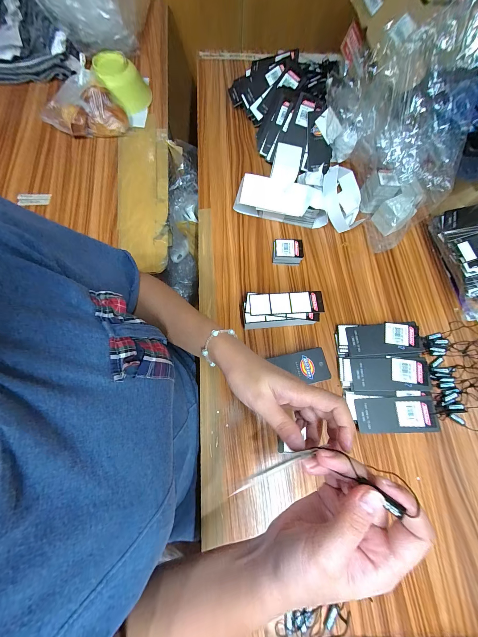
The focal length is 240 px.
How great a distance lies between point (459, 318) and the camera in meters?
0.426

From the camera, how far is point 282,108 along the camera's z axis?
492 millimetres

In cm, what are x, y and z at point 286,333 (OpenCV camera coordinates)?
(8.3, 2.6, 41.1)

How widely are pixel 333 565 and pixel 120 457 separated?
6.61 inches

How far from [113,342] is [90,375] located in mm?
32

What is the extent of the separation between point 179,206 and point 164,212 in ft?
0.286

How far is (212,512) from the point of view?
32.6cm

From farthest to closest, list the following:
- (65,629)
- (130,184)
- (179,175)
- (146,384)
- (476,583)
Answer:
(179,175)
(130,184)
(476,583)
(146,384)
(65,629)

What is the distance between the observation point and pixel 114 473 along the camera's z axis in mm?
189

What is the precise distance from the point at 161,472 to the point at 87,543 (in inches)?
2.77

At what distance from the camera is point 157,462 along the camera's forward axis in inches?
8.69

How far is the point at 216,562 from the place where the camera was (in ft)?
0.725

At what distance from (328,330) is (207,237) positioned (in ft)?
0.948

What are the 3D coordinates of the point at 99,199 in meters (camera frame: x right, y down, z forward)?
(-0.287, -0.246, 0.491)

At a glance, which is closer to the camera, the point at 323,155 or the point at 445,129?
the point at 445,129

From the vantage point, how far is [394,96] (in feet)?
1.162

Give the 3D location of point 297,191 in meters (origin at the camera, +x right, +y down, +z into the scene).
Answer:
(0.101, -0.220, 0.412)

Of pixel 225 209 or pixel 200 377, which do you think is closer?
pixel 200 377

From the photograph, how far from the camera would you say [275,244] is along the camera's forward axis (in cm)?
44.5

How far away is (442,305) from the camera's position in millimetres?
437

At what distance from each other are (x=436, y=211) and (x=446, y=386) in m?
0.326

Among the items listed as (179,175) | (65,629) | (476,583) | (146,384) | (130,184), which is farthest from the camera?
(179,175)

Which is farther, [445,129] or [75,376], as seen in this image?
[445,129]
